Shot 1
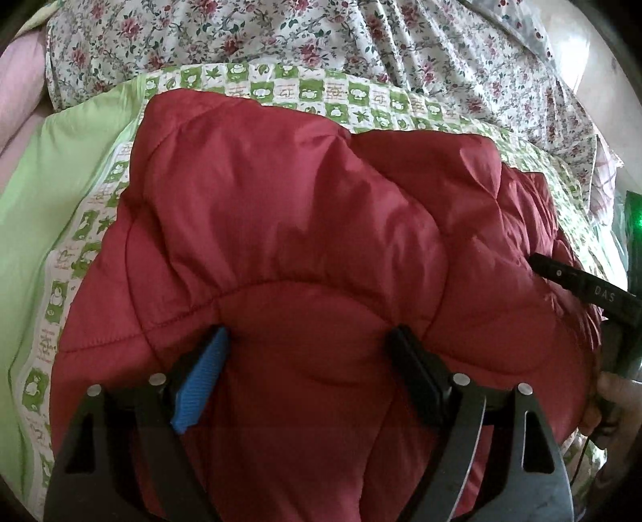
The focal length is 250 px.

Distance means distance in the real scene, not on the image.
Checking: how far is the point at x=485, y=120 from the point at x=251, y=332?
Around 657 millimeters
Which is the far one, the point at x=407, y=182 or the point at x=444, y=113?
The point at x=444, y=113
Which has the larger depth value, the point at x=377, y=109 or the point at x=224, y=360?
The point at x=377, y=109
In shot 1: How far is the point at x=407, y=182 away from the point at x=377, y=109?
Around 298 millimeters
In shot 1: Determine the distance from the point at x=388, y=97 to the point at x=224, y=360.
Around 454 millimeters
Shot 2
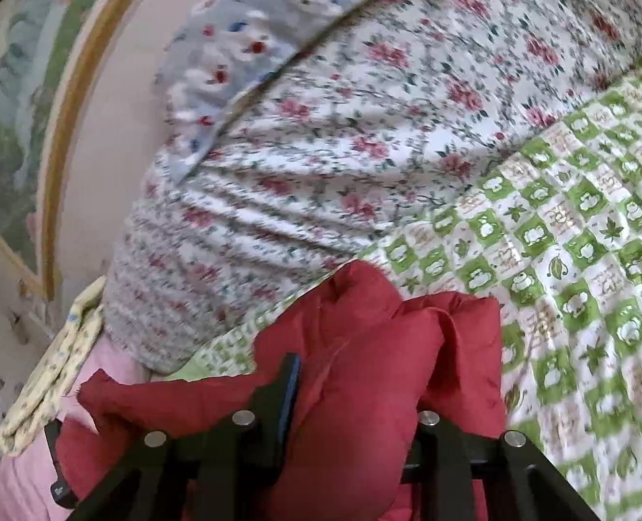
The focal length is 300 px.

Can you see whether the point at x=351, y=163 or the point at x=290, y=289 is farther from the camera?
The point at x=290, y=289
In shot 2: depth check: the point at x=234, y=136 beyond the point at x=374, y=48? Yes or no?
Yes
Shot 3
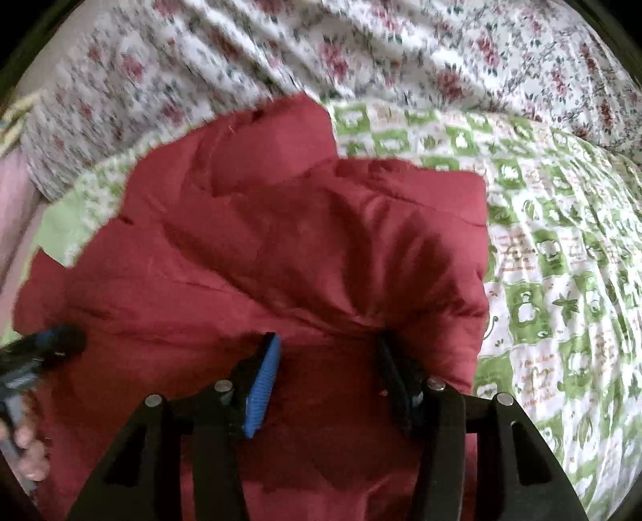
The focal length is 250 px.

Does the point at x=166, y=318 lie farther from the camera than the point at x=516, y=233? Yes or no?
No
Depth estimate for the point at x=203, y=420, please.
Around 56 millimeters
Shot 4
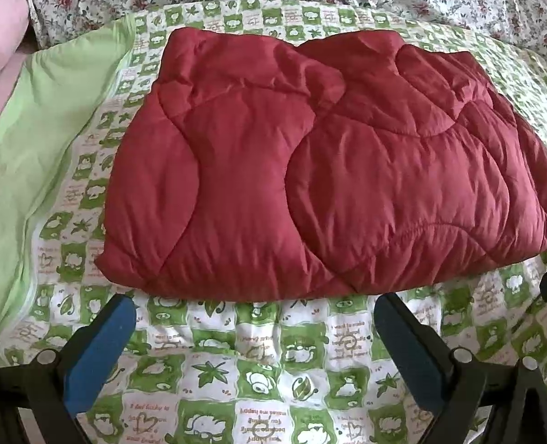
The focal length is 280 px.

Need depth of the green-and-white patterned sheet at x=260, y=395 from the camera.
Around 177 millimeters
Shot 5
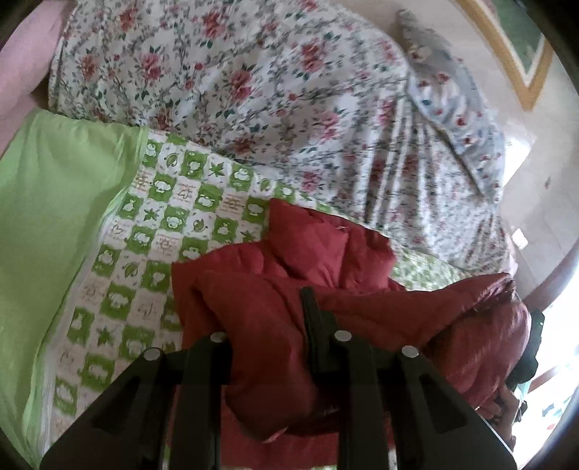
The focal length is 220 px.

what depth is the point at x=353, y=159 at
Around 350 millimeters
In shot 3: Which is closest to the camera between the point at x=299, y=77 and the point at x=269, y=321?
The point at x=269, y=321
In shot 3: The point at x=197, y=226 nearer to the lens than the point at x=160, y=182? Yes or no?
Yes
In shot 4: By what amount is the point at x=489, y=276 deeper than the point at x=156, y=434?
Around 93 millimeters
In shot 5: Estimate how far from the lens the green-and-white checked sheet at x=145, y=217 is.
Around 293 millimeters
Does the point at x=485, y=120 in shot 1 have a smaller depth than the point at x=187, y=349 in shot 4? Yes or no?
No
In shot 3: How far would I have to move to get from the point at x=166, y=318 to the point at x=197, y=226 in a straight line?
Around 57 millimeters
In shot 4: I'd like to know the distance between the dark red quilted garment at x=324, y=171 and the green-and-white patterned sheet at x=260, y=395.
Around 167 millimeters
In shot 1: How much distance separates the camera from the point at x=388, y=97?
Around 351 millimeters
